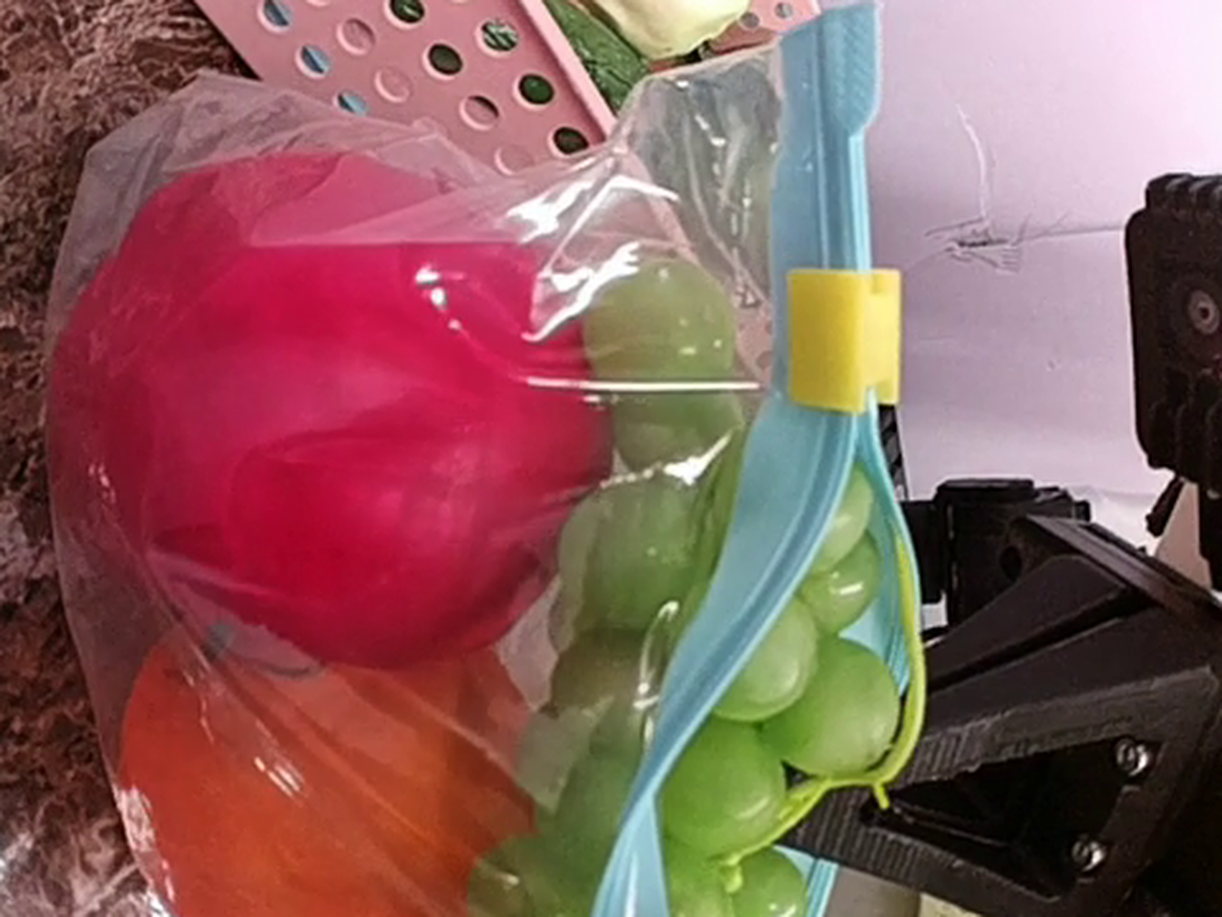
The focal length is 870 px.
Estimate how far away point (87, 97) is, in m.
0.142
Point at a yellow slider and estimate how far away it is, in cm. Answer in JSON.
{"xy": [847, 344], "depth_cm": 8.5}
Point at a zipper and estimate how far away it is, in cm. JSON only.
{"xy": [748, 595], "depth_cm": 8.6}
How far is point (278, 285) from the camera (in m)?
0.091
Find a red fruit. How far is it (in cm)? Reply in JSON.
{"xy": [344, 443], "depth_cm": 8.9}
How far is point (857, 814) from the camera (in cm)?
13.0
